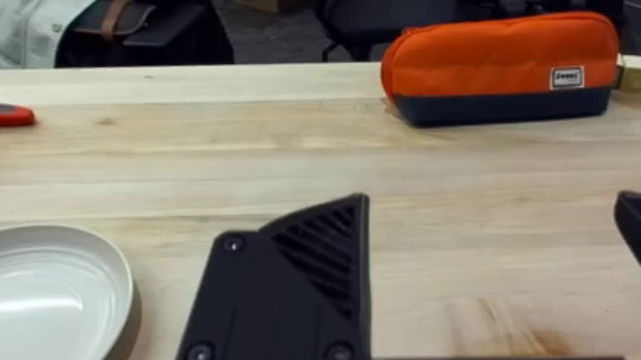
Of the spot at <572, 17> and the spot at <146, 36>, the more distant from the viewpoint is the spot at <146, 36>.
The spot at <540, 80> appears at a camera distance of 516 mm.
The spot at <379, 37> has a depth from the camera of 1332 mm.
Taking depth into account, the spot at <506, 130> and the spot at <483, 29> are 97 mm apart.
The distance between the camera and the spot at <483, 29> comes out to 503 mm.
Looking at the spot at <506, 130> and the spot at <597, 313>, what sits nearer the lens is the spot at <597, 313>.
